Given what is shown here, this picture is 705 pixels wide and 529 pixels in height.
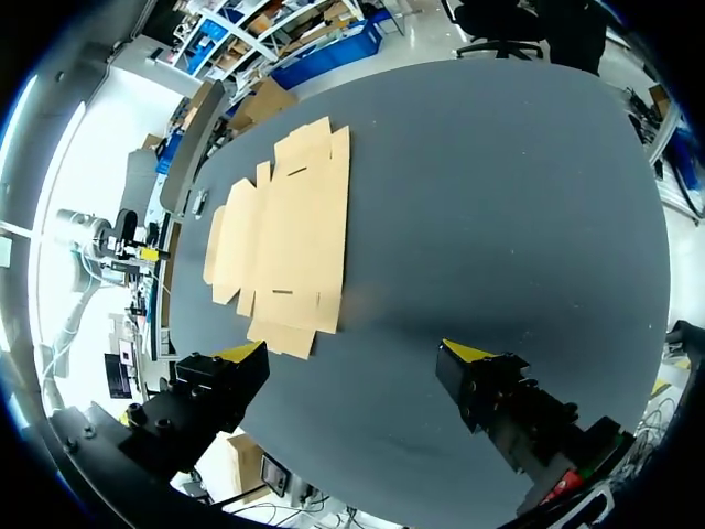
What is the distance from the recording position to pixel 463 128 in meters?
0.219

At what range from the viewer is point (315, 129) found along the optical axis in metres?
0.335

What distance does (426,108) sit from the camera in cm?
24.8

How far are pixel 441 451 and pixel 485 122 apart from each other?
369 millimetres

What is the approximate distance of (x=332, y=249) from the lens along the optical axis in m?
0.285

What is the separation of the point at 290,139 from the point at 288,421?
0.471 meters

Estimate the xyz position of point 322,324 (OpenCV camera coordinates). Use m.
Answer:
(-0.040, 0.072, 0.274)

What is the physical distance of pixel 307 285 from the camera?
0.972 feet

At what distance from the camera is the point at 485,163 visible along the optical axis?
0.202 metres

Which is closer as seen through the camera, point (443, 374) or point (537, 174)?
point (443, 374)

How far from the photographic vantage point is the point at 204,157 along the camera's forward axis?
2124 mm

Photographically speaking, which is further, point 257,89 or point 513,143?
point 257,89

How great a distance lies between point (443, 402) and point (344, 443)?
141 mm

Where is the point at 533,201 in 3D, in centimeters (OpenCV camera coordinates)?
(17.4, -6.2, 17.1)

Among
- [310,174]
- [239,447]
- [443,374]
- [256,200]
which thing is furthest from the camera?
[239,447]

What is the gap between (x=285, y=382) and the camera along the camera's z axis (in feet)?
0.958

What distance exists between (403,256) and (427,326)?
0.249 ft

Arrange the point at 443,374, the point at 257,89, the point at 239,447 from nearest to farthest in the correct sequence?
the point at 443,374
the point at 239,447
the point at 257,89

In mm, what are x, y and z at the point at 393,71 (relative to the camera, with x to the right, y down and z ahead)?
(66, -330, 289)

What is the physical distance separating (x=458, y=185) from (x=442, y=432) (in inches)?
10.08

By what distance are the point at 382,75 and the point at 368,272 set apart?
339 millimetres

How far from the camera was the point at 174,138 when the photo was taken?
1.432 metres
